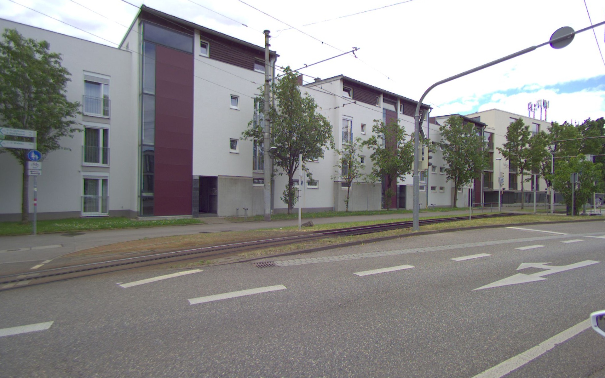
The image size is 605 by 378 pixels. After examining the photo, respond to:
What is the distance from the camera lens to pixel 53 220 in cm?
1467

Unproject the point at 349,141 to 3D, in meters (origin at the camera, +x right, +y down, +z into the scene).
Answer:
(3.38, -3.58, 23.43)

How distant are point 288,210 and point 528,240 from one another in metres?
13.8

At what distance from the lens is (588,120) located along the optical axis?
39.9 metres

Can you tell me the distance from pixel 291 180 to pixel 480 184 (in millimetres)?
33778

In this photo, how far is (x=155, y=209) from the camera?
56.5 feet

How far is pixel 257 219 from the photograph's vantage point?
58.6 ft

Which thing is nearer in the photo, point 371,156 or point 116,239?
point 116,239

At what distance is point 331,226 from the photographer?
46.3ft

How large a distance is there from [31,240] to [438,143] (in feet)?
118

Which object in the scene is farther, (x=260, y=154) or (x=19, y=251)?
(x=260, y=154)

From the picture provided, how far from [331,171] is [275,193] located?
5.87 m

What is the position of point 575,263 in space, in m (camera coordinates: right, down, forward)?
(5.89, 1.52, 6.76)

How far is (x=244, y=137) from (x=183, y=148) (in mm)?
4129

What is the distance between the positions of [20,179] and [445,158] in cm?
3482

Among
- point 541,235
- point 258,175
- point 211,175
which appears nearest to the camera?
point 541,235

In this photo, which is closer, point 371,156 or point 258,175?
point 258,175

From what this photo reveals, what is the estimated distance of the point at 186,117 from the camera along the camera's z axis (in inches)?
718

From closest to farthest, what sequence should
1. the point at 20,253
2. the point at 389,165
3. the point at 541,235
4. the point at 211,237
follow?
1. the point at 20,253
2. the point at 211,237
3. the point at 541,235
4. the point at 389,165

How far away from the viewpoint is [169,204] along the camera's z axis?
58.1 feet

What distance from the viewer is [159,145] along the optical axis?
17391mm

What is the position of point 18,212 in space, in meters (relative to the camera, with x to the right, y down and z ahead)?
(-14.41, 1.02, 15.62)

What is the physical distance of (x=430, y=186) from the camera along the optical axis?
36.8 metres
